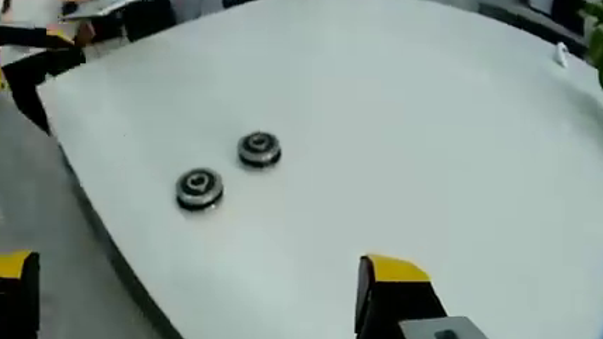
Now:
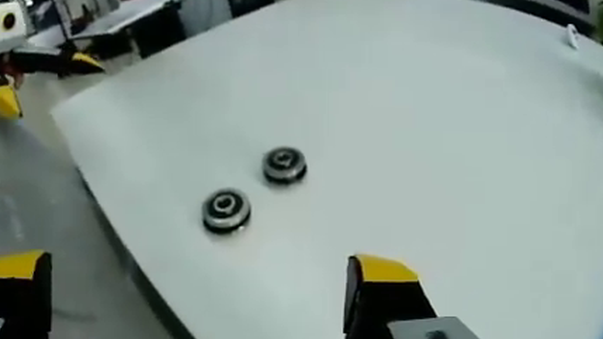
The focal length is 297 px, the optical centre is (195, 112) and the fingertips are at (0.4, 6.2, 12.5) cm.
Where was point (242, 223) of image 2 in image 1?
[214, 201]
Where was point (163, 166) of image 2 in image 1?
[142, 145]
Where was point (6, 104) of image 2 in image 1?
out of view
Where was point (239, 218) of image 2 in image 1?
[211, 196]
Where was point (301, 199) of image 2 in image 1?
[275, 182]
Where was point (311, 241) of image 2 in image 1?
[281, 222]
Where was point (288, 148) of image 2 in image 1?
[265, 133]
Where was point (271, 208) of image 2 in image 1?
[245, 189]
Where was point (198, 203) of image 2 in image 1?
[173, 180]
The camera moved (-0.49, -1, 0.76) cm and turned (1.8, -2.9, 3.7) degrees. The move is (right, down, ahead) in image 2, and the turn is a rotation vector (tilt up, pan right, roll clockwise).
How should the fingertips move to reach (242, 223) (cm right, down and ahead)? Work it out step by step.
Match in image 1: (214, 201)
Lens distortion: too large to triangulate
Estimated depth ≈ 23.1 cm
Right of the camera ≈ 3.8 cm
Down from the camera ≈ 9.1 cm
From the fingertips = (right, down, depth) - fingertips = (3.8, 9.1, 23.1) - (0.4, 6.2, 12.5) = (3.4, 2.9, 10.6) cm
If I closed now, would that point be between the fingertips? no
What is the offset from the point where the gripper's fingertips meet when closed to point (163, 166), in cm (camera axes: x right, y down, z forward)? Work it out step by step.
Match in image 1: (142, 145)
Lens distortion: small
Without the rotation = (142, 145) rotated by (-1.8, 2.9, -3.7) degrees = (160, 157)
Disparity in y = 157 - 166 = -9 px, too small to triangulate
Estimated depth ≈ 34.6 cm
Right of the camera = (x - centre x) · depth / focal length = (163 - 195) · 34.6 / 297 = -3.7 cm
Down from the camera = (y - centre y) · depth / focal length = (166 - 112) · 34.6 / 297 = 6.3 cm
From the fingertips = (right, down, depth) - fingertips = (-3.7, 6.3, 34.6) - (0.4, 6.2, 12.5) = (-4.1, 0.1, 22.1) cm
If I closed now, would that point be between the fingertips? no
